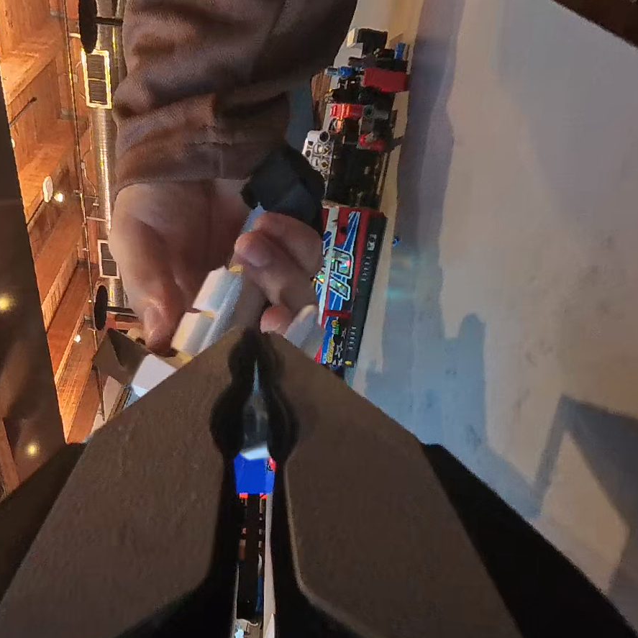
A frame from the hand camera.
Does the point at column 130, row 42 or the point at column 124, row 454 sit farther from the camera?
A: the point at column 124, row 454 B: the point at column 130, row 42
B

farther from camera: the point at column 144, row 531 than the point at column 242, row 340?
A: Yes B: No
B

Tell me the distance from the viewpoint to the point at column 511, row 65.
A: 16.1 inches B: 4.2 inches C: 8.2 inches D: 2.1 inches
C

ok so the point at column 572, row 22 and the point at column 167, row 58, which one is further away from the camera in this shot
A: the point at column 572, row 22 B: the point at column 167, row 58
B

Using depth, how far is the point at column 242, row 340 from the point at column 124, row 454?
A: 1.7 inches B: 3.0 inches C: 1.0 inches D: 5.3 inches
A

